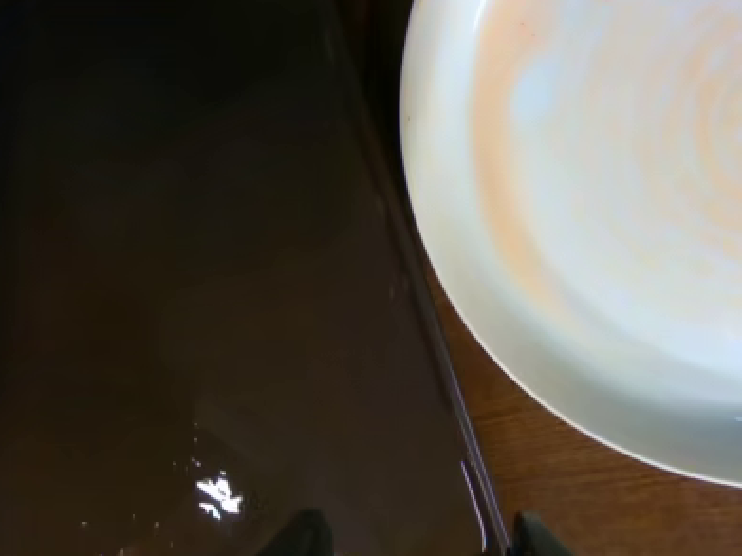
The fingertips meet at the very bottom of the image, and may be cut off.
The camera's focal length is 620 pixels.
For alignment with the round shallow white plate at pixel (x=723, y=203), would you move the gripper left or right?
right

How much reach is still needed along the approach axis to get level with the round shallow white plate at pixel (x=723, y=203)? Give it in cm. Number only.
9

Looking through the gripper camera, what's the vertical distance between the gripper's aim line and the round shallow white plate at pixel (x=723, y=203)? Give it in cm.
3 up

